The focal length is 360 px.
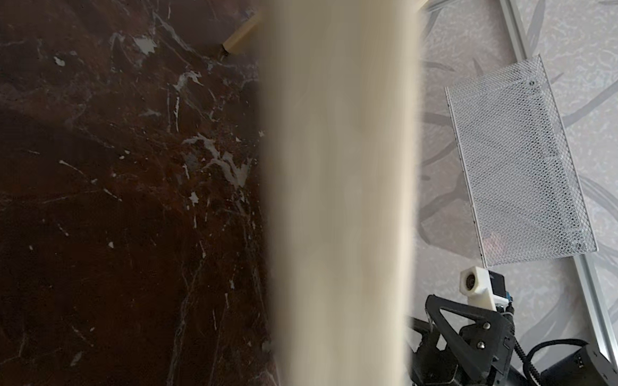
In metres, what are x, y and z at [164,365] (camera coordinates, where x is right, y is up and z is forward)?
(-0.099, -0.112, 0.262)

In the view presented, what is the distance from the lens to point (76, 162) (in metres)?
0.24

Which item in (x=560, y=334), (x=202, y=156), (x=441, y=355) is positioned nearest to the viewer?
(x=202, y=156)

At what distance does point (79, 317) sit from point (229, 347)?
130 mm

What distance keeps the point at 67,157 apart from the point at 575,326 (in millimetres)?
799

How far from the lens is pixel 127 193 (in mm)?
265

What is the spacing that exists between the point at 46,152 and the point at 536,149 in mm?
769

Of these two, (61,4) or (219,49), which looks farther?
(219,49)

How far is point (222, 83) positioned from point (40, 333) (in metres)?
0.26

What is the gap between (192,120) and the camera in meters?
0.34

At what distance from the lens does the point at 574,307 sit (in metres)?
0.63

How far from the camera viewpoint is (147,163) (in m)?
0.28

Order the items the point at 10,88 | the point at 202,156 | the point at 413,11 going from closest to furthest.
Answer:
the point at 413,11
the point at 10,88
the point at 202,156

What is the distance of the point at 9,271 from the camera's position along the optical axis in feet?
0.65

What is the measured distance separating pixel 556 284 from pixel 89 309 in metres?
0.75

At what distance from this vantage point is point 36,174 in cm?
21.8

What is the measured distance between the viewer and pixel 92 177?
0.25 m

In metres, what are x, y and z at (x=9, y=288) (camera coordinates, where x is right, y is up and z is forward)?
(-0.150, -0.045, 0.197)

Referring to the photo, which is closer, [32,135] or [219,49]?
[32,135]

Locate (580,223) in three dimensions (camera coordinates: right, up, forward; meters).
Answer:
(0.504, -0.054, 0.619)

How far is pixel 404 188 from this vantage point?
0.07 metres

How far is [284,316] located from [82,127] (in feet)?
0.78
